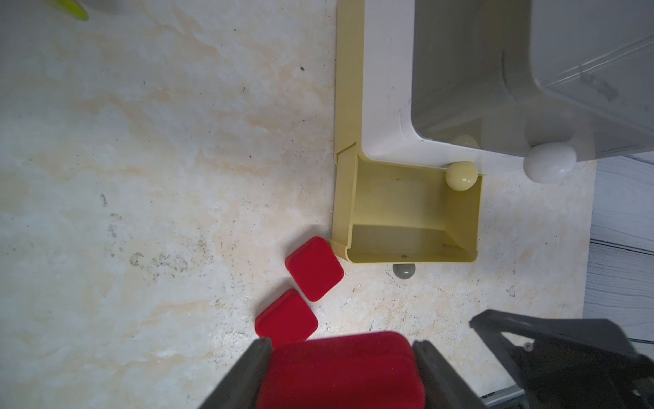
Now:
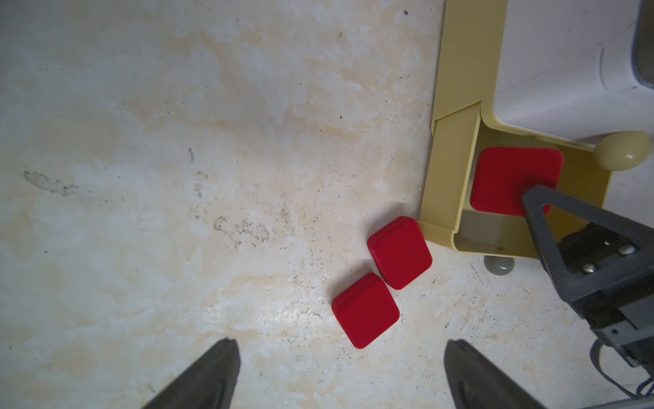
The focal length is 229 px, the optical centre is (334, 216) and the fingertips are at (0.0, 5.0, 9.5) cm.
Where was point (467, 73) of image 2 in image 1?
[349, 118]
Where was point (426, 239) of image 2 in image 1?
[335, 255]
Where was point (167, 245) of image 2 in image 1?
[82, 285]
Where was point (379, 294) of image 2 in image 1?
[296, 307]
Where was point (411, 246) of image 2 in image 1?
[324, 261]
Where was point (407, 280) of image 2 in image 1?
[322, 292]
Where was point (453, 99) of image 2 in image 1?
[344, 137]
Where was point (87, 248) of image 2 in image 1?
out of view
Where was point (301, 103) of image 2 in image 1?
[211, 147]
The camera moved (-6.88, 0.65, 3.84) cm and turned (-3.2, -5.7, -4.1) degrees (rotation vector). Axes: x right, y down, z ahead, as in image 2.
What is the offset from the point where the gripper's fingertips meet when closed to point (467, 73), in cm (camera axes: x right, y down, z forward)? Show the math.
Same point in image 1: (349, 118)
Lens distortion: small
With the camera's turn undone = (349, 118) rotated by (3.2, 5.7, 4.1) degrees = (381, 103)
Parallax in x = 381 - 467 = -86 px
Pixels from centre = 381 - 334 = 47 px
Depth = (focal length × move right - pixels from centre × move ahead) / parallax = (229 × (-6.88) - 47 × 3.84) / (-86) = (-1575.52 - 180.48) / (-86) = -1756 / (-86) = 20.4 cm
Right of the camera ≈ 11.8 cm
Down from the camera ≈ -12.0 cm
From the fingertips = (right, down, depth) - fingertips = (11.8, -12.0, 20.4) - (0.0, 5.0, 9.5) = (11.8, -17.0, 10.9) cm
Between the fingers? no
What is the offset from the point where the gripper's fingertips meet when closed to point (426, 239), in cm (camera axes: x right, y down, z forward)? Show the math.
Same point in image 1: (335, 255)
Lens distortion: small
With the camera's turn undone = (335, 255) rotated by (3.2, 5.7, 4.1) degrees = (355, 243)
Parallax in x = 355 - 426 = -71 px
Pixels from centre = 355 - 334 = 21 px
Depth = (focal length × move right - pixels from centre × move ahead) / parallax = (229 × (-6.88) - 21 × 3.84) / (-71) = (-1575.52 - 80.64) / (-71) = -1656.16 / (-71) = 23.3 cm
Right of the camera ≈ 9.3 cm
Down from the camera ≈ 2.2 cm
From the fingertips = (right, down, depth) - fingertips = (9.3, 2.2, 23.3) - (0.0, 5.0, 9.5) = (9.3, -2.8, 13.8) cm
Between the fingers? no
